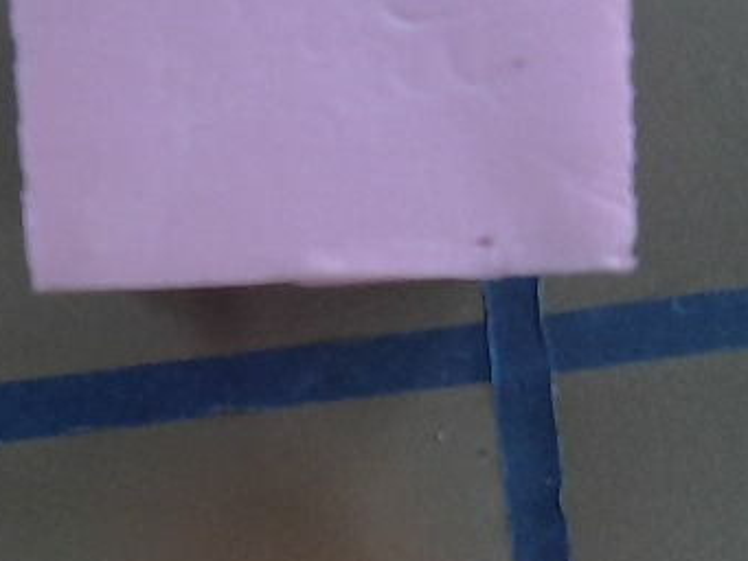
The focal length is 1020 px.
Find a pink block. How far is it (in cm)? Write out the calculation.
Location: (325, 33)
Edge pixels: (18, 48), (627, 32)
Span in the image = √((627 - 18)² + (48 - 32)²) = 609 px
True span ≈ 6.2 cm
Depth = focal length · true span / span in the image = 1020 · 6.2 / 609 = 10.4 cm
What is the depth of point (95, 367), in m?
0.165
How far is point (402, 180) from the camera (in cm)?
10.5
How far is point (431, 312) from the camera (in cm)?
16.5
